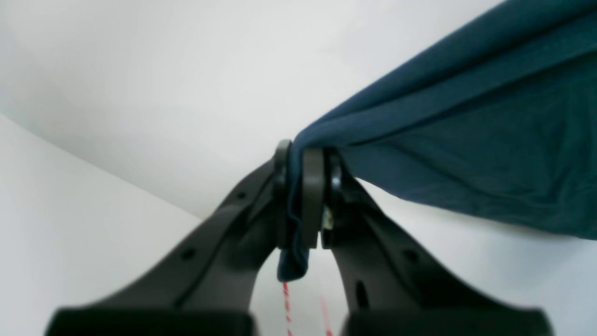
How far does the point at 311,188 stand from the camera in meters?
0.091

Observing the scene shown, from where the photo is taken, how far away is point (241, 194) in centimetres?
8.8

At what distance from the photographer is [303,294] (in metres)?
0.484

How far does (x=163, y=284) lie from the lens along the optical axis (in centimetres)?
5.4

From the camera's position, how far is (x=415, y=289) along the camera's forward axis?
0.178 ft
